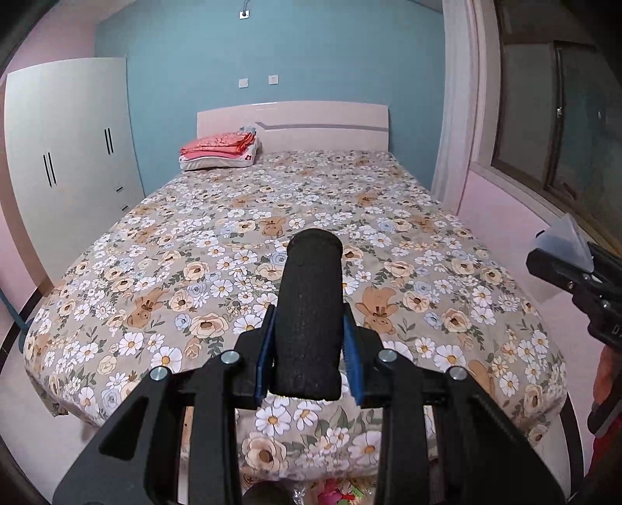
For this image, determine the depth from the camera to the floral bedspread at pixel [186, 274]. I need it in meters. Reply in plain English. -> Looking through the camera, the floral bedspread at pixel [186, 274] is about 0.651 m away.
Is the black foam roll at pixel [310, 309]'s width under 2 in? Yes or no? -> yes
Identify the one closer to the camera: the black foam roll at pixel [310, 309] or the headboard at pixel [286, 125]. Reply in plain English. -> Of the two, the black foam roll at pixel [310, 309] and the headboard at pixel [286, 125], the one nearest the camera is the black foam roll.
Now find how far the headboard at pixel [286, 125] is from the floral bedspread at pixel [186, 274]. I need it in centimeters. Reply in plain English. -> distance from the floral bedspread at pixel [186, 274] to the headboard at pixel [286, 125] is roughly 173.7 cm
